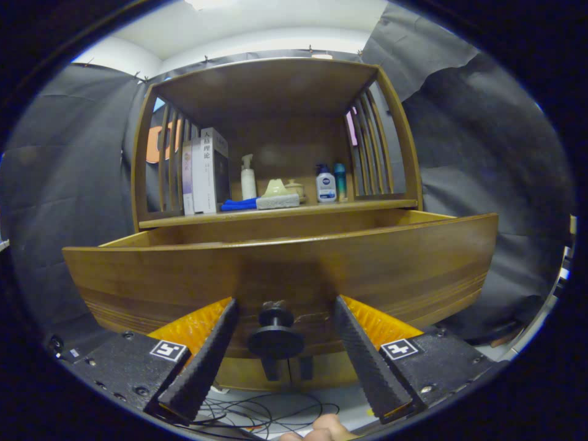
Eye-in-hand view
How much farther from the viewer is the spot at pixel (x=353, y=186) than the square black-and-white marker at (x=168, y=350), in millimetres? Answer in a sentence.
The spot at pixel (x=353, y=186) is farther by 597 mm.
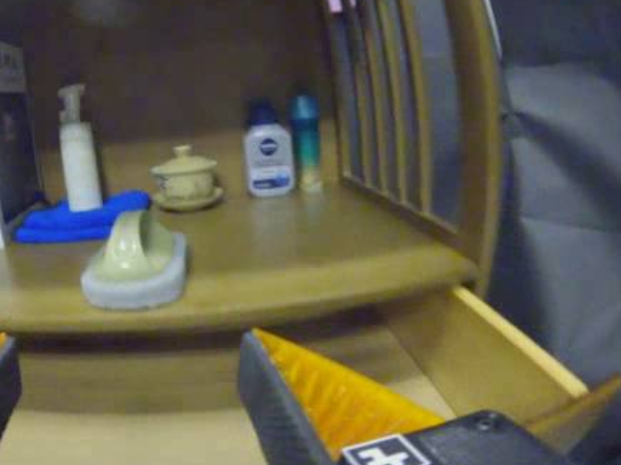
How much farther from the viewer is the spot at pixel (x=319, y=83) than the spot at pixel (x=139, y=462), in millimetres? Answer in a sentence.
The spot at pixel (x=319, y=83) is farther by 330 mm.
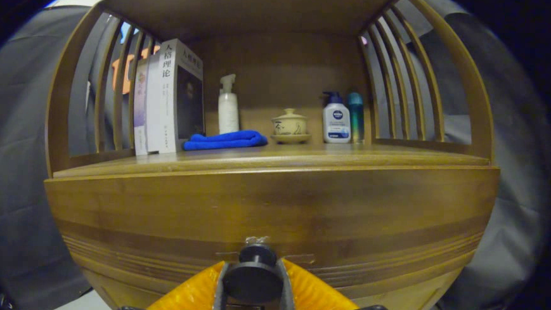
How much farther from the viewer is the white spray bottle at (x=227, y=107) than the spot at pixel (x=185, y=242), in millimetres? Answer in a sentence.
The white spray bottle at (x=227, y=107) is farther by 300 mm.
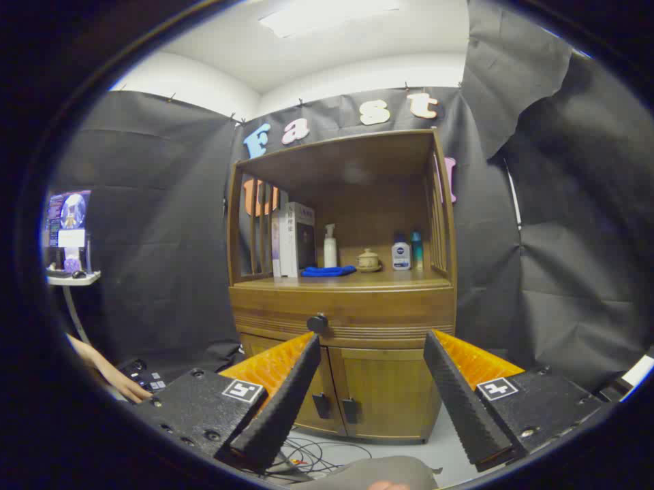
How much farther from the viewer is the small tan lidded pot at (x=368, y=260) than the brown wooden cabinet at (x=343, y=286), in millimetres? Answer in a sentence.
The small tan lidded pot at (x=368, y=260) is farther by 234 mm.
